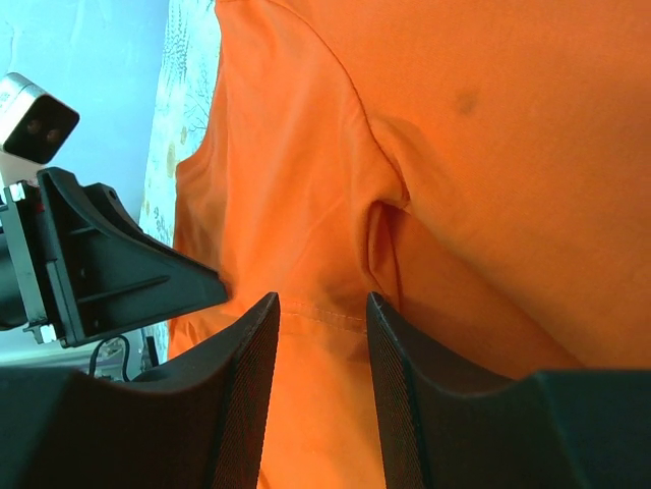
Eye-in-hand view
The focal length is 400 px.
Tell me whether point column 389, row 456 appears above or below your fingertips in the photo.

below

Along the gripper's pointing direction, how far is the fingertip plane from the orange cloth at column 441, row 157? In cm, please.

1.7

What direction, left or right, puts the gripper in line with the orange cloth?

right

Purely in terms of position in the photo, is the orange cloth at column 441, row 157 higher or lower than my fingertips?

higher

